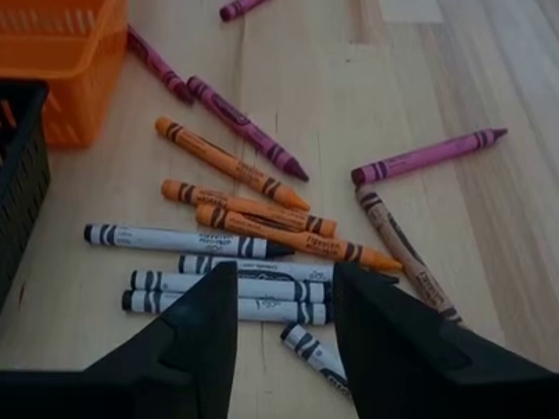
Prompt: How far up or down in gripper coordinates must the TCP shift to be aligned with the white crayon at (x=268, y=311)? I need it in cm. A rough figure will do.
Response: It's 5 cm down in the gripper's frame.

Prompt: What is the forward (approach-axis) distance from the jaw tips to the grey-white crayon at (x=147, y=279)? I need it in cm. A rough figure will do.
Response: Roughly 7 cm ahead of the tips.

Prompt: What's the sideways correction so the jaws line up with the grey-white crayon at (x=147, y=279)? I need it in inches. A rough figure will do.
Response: Should be 2 in to the left.

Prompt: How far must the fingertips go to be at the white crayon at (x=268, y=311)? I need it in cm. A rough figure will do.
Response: The gap is 7 cm.

